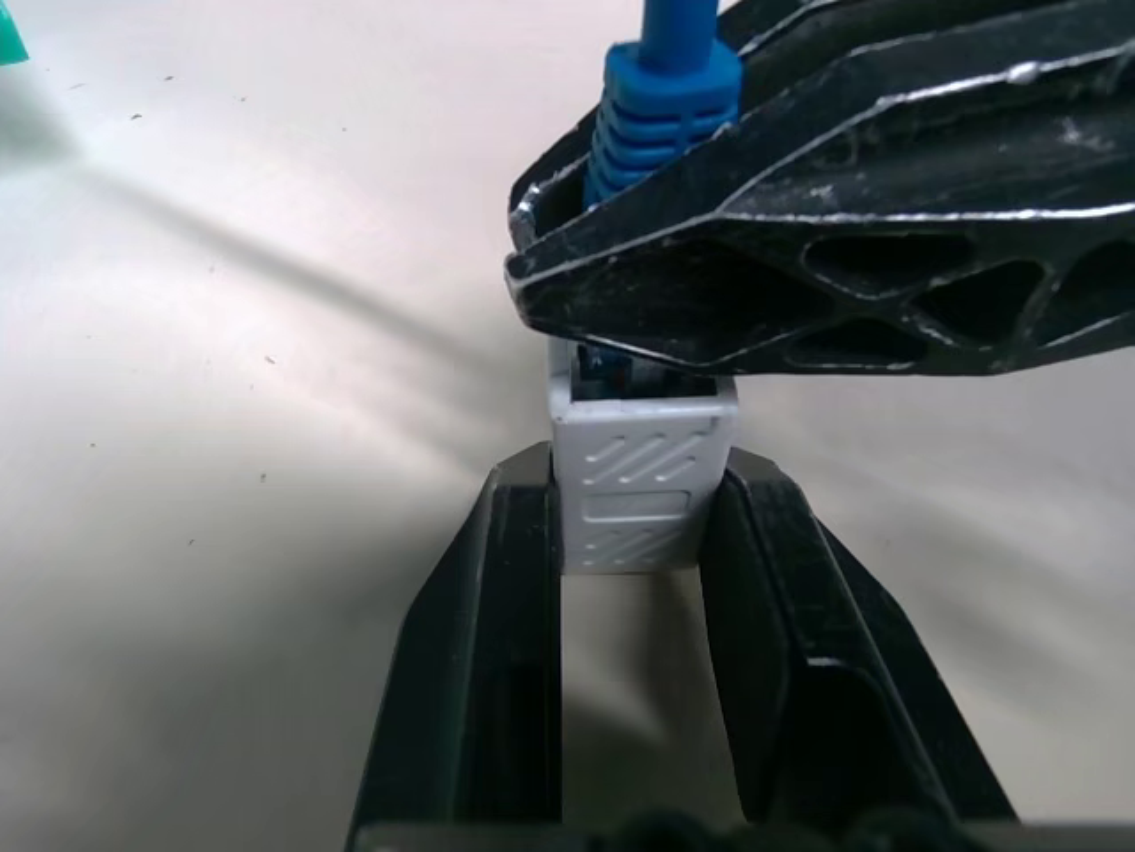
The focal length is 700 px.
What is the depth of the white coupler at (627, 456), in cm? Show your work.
Physical size ≈ 2.0 cm
Edges: (554, 456), (726, 456)
Size in the image = 726 - 554 = 172 px
Distance = focal length · physical size / size in the image = 700 · 2.0 / 172 = 8.1 cm
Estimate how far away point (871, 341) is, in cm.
6.6
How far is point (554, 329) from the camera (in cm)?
6.7
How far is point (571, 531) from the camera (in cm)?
8.8
